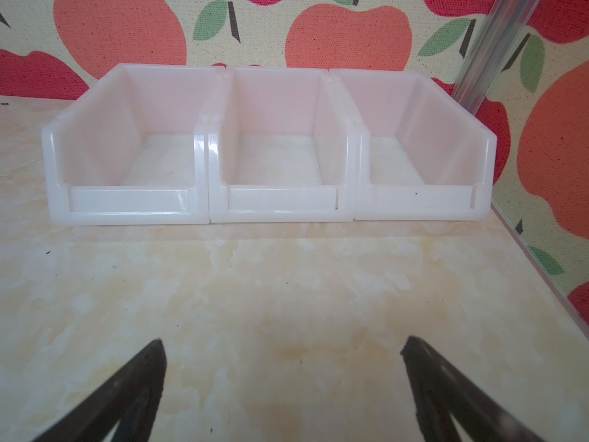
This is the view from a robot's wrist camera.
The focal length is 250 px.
Question: What's the straight distance from the spot at pixel (475, 327) over to the spot at pixel (509, 301)? [inches] Use a full sentence.
Answer: The vector from the spot at pixel (475, 327) to the spot at pixel (509, 301) has a length of 1.7 inches.

Question: What is the direct line distance between the spot at pixel (304, 42) and the spot at pixel (462, 407)? [inches] Use a full sentence.
Answer: The spot at pixel (304, 42) and the spot at pixel (462, 407) are 16.4 inches apart.

Question: How far is the spot at pixel (304, 42) beyond the spot at pixel (448, 400) as seen from the camera? [inches] Use a full sentence.
Answer: From the camera, the spot at pixel (304, 42) is more distant than the spot at pixel (448, 400) by 11.3 inches.

